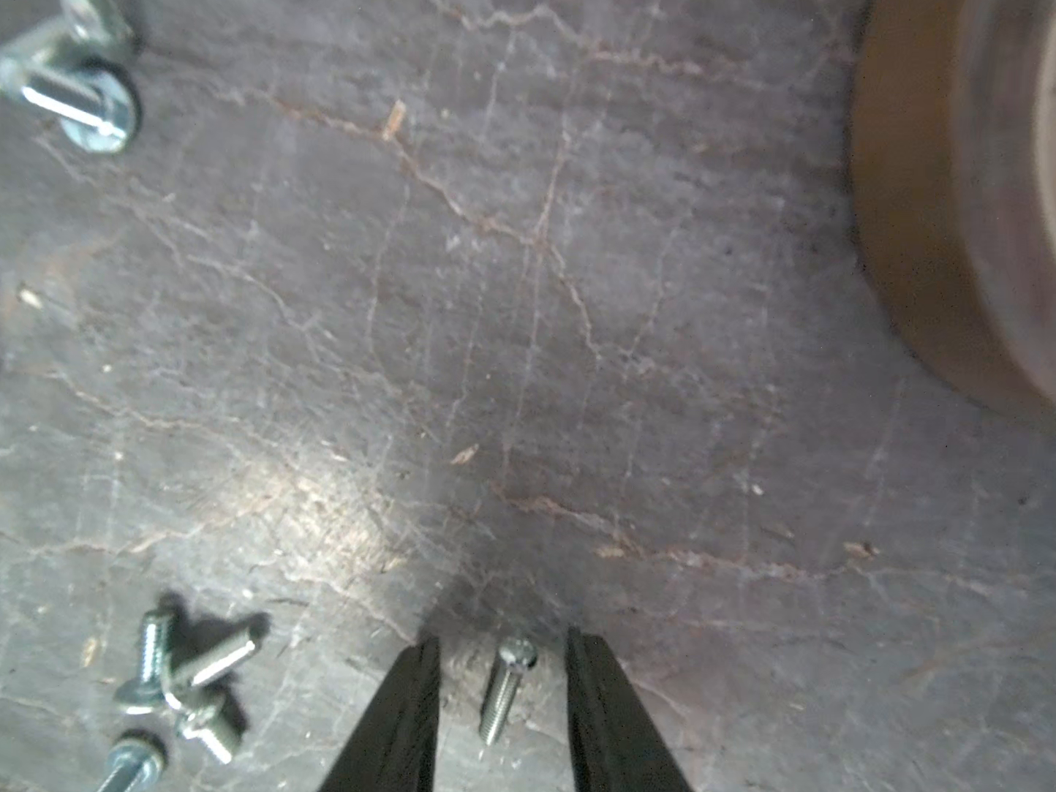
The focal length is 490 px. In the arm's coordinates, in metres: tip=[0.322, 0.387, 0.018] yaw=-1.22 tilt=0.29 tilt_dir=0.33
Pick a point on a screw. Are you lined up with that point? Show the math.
Screw: pixel (516, 657)
Spot straight below the gripper: (506, 664)
Gap right in the picture ≈ 0.003 m
Gap up in the picture ≈ 0.001 m
Picture right, in the arm's axes = (cos(yaw), sin(yaw)) = (cos(-1.22), sin(-1.22)) = (0.344, -0.939)
Picture up, in the arm's axes = (-sin(yaw), cos(yaw)) = (0.939, 0.344)
Move = gap right · picture right + gap up · picture up = 0.003 · (0.344, -0.939) + 0.001 · (0.939, 0.344) = (0.002, -0.002) m
New position = tip + move = (0.322, 0.387) + (0.002, -0.002) = (0.324, 0.385) m
Length of the move = √(0.002² + (-0.002)²) = 0.003 m
Lined up (within 0.02 m)? 0.003 < 0.02, so yes
